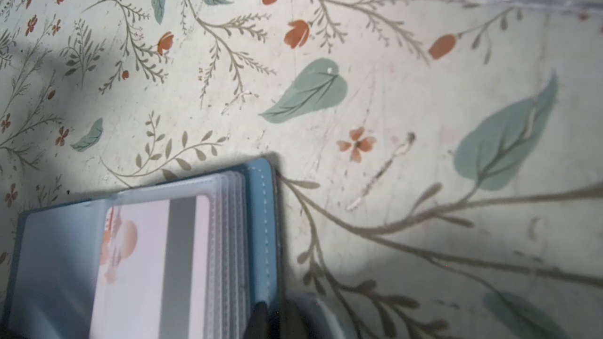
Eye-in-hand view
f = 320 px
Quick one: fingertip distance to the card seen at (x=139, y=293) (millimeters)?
48 mm
